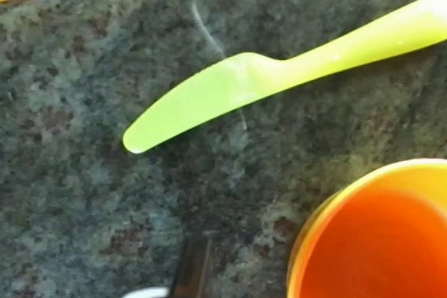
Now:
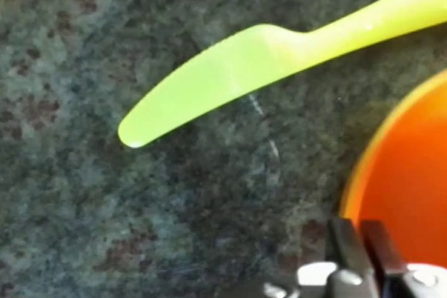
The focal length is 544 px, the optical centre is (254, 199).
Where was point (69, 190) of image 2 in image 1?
[80, 187]
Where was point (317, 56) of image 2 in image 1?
[290, 81]
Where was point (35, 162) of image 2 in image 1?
[52, 163]
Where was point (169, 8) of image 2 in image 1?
[168, 36]
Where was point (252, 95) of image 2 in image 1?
[236, 112]
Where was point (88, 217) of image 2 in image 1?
[96, 210]
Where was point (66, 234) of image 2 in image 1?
[77, 223]
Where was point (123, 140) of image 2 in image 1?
[126, 147]
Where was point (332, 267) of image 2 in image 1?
moved
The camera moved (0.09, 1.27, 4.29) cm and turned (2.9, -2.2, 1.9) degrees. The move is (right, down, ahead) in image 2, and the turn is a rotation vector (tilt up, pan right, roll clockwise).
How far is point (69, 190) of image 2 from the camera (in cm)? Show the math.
Match in image 1: (80, 187)
Lens distortion: small
Corrected for the turn = (80, 187) rotated by (-2.9, 2.2, -1.9) degrees = (103, 220)
Parallax in x = 103 − 69 = 34 px
Pixels from centre = 103 − 254 = -151 px
Depth = (focal length × move right − pixels from centre × move ahead) ÷ parallax = (544 × 0.09 − (-151) × 4.29) ÷ 34 = (48.96 − (-647.79)) ÷ 34 = 696.75 ÷ 34 = 20.5 cm
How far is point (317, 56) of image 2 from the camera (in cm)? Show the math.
Match in image 1: (290, 81)
Lens distortion: small
Corrected for the turn = (290, 81) rotated by (-2.9, 2.2, -1.9) degrees = (307, 108)
Parallax in y = 108 − 56 = 52 px
Pixels from centre = 108 − 199 = -91 px
Depth = (focal length × move down − pixels from centre × move ahead) ÷ parallax = (544 × 1.27 − (-91) × 4.29) ÷ 52 = (690.88 − (-390.39)) ÷ 52 = 1081.27 ÷ 52 = 20.8 cm
